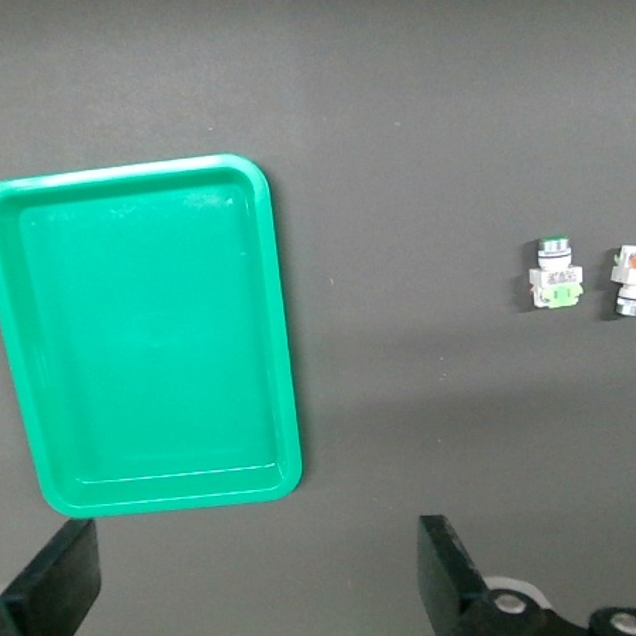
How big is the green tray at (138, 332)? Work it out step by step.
Actual span: about 33.1 cm
Opposite edges: (119, 168), (160, 511)
Span in the image = sqrt((160 - 119)^2 + (511 - 168)^2) = 345 px
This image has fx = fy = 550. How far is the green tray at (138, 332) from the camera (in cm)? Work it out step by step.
Distance = focal length * actual span / span in the image = 550 * 33.1 / 345 = 52.8 cm
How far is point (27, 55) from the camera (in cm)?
47.8
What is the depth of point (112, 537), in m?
0.59
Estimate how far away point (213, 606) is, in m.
0.61
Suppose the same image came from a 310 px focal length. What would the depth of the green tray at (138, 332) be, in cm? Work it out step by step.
Distance = focal length * actual span / span in the image = 310 * 33.1 / 345 = 29.7 cm
